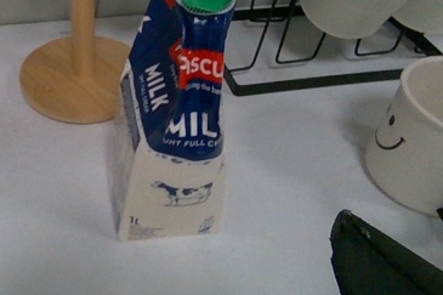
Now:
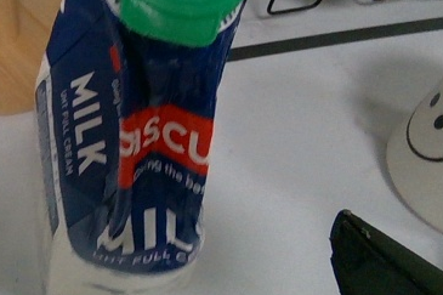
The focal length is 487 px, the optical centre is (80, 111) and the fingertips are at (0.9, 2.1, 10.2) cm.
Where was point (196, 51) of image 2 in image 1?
[214, 17]
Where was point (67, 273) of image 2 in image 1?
[143, 174]
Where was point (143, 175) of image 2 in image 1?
[191, 90]
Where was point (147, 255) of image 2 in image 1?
[192, 141]
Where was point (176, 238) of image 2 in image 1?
[208, 130]
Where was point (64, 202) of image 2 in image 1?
[144, 126]
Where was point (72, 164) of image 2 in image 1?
[148, 107]
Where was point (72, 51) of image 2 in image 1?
[146, 54]
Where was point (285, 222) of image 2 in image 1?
[289, 198]
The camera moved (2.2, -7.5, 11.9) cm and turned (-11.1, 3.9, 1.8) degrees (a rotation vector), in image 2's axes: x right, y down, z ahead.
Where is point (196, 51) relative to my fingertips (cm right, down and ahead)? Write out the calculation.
In image 1: (214, 17)
Lens distortion: small
Corrected for the turn = (214, 17) rotated by (11.1, -3.9, -1.8) degrees = (181, -87)
Disparity in y = -87 - 51 = -138 px
Pixels from centre = -87 - 111 = -198 px
Depth = (focal length × move down - pixels from centre × move ahead) / disparity = (487 × (-7.5) - (-198) × 11.9) / (-138) = (-3652.5 - (-2356.2)) / (-138) = -1296.3 / (-138) = 9.4 cm
Right of the camera = (x - centre x) × depth / focal length = (196 - 80) × 9.4 / 487 = 2.2 cm
Down from the camera = (y - centre y) × depth / focal length = (51 - 111) × 9.4 / 487 = -1.2 cm
From the fingertips = (right, down, depth) - fingertips = (2.2, -1.2, 9.4) - (0.9, 2.1, 10.2) = (1.3, -3.3, -0.8) cm
Between the fingers? no
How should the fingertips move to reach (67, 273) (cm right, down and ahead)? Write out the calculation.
In image 1: (143, 174)
Lens distortion: small
Corrected for the turn = (143, 174) rotated by (11.1, -3.9, -1.8) degrees = (110, 78)
Disparity in y = 78 - 273 = -195 px
Pixels from centre = 78 - 111 = -33 px
Depth = (focal length × move down - pixels from centre × move ahead) / disparity = (487 × (-7.5) - (-33) × 11.9) / (-195) = (-3652.5 - (-392.7)) / (-195) = -3259.8 / (-195) = 16.7 cm
Right of the camera = (x - centre x) × depth / focal length = (67 - 80) × 16.7 / 487 = -0.4 cm
Down from the camera = (y - centre y) × depth / focal length = (273 - 111) × 16.7 / 487 = 5.6 cm
From the fingertips = (right, down, depth) - fingertips = (-0.4, 5.6, 16.7) - (0.9, 2.1, 10.2) = (-1.3, 3.5, 6.5) cm
Between the fingers? no
